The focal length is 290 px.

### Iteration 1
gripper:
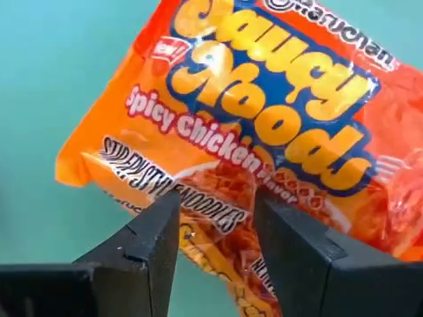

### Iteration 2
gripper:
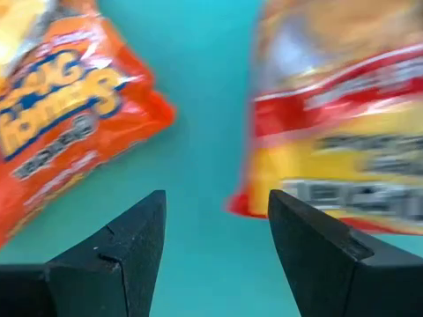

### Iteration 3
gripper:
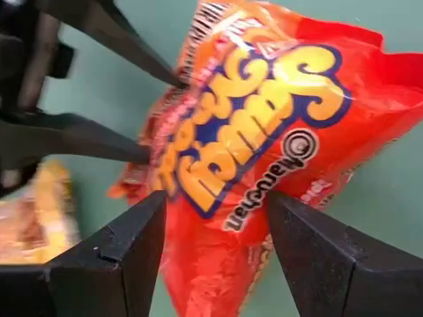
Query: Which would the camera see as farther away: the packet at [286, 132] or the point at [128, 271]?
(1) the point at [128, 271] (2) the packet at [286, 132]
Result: (2) the packet at [286, 132]
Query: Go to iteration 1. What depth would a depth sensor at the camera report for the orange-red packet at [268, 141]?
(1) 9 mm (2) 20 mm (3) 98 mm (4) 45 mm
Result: (3) 98 mm
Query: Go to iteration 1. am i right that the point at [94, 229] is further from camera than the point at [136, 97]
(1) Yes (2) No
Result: (1) Yes
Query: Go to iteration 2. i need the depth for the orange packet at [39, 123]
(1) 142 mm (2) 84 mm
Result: (1) 142 mm
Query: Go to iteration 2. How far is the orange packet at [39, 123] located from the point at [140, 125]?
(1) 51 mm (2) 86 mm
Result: (1) 51 mm
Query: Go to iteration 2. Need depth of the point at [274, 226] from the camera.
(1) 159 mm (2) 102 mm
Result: (2) 102 mm
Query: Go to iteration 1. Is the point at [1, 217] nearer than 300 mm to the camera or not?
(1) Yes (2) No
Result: (1) Yes
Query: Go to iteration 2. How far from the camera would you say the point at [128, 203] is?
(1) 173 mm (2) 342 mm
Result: (1) 173 mm
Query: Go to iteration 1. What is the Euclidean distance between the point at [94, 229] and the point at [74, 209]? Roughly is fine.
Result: 14 mm
